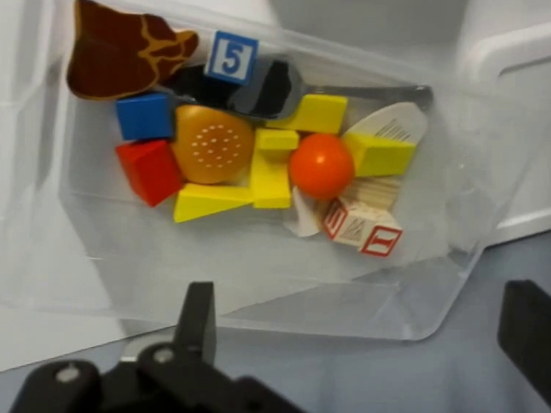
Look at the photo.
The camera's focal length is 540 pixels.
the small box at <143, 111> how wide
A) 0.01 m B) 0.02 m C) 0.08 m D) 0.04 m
D)
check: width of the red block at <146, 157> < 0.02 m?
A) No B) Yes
A)
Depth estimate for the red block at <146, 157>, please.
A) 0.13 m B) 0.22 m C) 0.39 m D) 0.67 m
C)
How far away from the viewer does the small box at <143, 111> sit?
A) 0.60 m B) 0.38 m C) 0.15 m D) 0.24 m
B)
